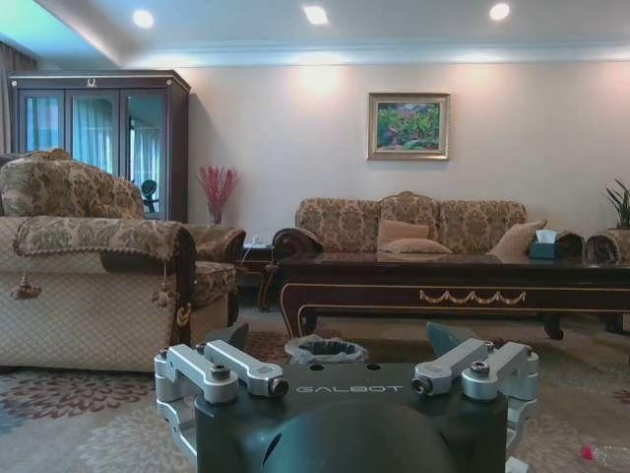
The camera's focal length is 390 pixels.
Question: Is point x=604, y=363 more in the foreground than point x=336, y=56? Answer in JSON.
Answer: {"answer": true}

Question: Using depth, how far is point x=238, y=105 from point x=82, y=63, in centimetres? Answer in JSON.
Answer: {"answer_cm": 165}

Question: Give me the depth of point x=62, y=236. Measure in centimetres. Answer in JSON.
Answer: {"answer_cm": 146}

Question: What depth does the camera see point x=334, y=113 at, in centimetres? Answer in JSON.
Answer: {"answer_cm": 383}

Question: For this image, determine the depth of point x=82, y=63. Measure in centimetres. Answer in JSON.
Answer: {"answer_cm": 389}

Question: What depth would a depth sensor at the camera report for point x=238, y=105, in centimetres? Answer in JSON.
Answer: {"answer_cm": 389}

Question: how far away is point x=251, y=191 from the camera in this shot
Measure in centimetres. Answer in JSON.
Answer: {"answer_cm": 389}

